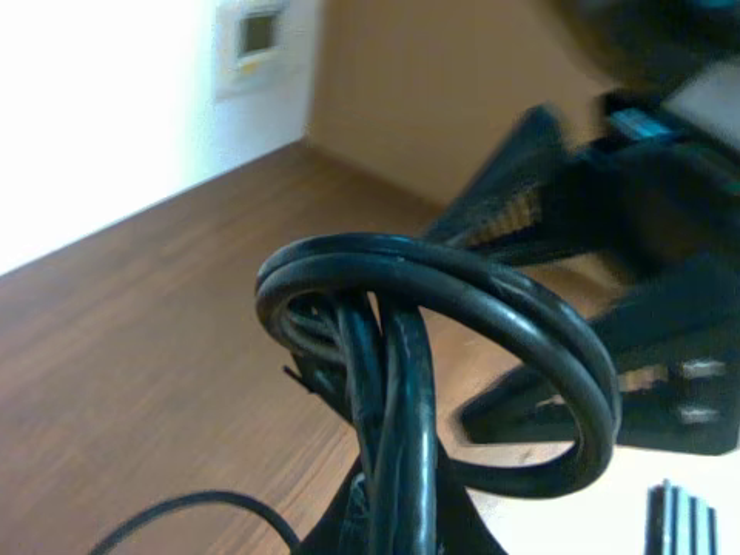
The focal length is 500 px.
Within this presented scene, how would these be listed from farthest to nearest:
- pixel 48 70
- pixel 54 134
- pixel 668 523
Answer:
pixel 54 134 > pixel 48 70 > pixel 668 523

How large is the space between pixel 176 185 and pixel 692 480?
30.89 inches

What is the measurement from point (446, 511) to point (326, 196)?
81.2 centimetres

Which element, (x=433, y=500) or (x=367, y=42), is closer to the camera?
(x=433, y=500)

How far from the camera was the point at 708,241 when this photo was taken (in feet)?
0.386

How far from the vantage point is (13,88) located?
1.672ft

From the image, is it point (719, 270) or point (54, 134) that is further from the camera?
point (54, 134)

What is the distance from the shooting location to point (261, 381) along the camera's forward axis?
546 millimetres

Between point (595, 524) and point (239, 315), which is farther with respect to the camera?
point (239, 315)

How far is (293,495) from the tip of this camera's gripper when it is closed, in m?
0.405

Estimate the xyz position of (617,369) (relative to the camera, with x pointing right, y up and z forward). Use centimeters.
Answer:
(5.9, -2.2, 11.4)

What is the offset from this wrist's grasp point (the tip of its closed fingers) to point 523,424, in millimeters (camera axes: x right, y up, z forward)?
(35, -7, 40)

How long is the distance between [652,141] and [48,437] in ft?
1.692

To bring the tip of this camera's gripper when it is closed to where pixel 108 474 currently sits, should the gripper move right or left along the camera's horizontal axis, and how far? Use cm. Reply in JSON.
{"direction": "left", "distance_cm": 22.9}

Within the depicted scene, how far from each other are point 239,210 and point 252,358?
289mm

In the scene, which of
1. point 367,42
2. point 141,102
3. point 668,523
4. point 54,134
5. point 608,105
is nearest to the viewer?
point 608,105

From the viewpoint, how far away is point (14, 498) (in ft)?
1.372

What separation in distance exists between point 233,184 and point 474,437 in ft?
2.467

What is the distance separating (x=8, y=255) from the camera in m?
0.587

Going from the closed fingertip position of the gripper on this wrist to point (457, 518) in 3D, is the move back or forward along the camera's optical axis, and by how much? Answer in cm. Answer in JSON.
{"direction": "back", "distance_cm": 3.3}

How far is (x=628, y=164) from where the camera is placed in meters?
0.145

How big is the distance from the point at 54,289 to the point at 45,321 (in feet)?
0.163

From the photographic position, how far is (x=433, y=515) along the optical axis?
6.3 centimetres

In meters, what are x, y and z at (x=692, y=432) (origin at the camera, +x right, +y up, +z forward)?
(0.089, -0.043, 0.130)

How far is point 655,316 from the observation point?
112 millimetres

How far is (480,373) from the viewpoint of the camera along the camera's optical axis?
616 millimetres

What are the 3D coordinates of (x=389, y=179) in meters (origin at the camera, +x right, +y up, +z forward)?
(0.038, 0.185, 0.952)
